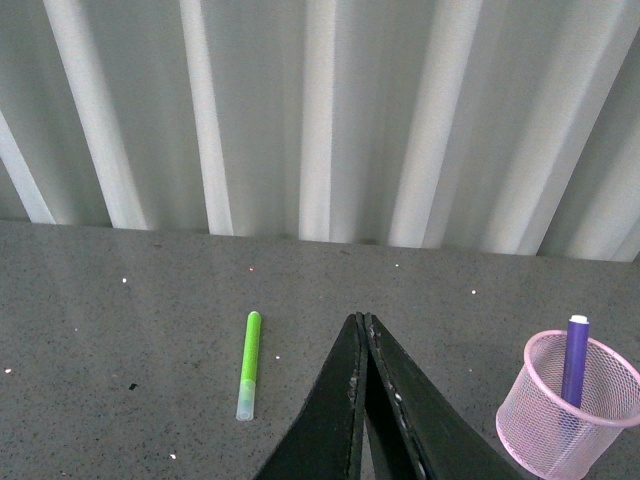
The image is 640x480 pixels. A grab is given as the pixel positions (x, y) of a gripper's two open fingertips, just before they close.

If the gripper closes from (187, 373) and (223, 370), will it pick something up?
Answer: No

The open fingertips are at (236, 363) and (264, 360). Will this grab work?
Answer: Yes

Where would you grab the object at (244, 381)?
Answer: [[234, 361], [267, 361]]

